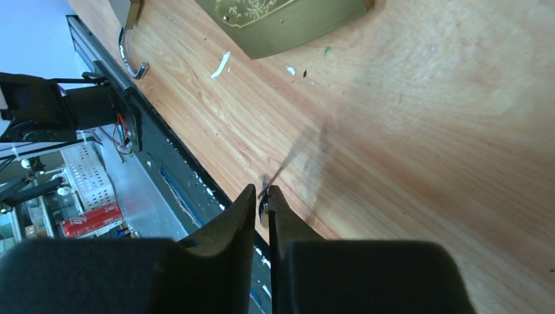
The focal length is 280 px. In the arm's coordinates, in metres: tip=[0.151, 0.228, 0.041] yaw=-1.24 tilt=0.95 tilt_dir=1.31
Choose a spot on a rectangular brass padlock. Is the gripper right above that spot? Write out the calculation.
Rectangular brass padlock: at (270, 25)
Going straight down, the gripper lands at: (301, 176)
Error right in the image ≈ -0.017 m
Error up in the image ≈ 0.081 m
Image right, in the arm's axes = (cos(yaw), sin(yaw)) = (cos(-1.24), sin(-1.24)) = (0.325, -0.946)
Image up, in the arm's axes = (-sin(yaw), cos(yaw)) = (0.946, 0.325)
Move = error right × image right + error up × image up = -0.017 × (0.325, -0.946) + 0.081 × (0.946, 0.325) = (0.071, 0.042) m
Target = tip + move = (0.151, 0.228) + (0.071, 0.042) = (0.222, 0.270) m
Distance to move = √(0.071² + 0.042²) = 0.082 m
Lined up (within 0.02 m)? 0.082 ≥ 0.02, so no
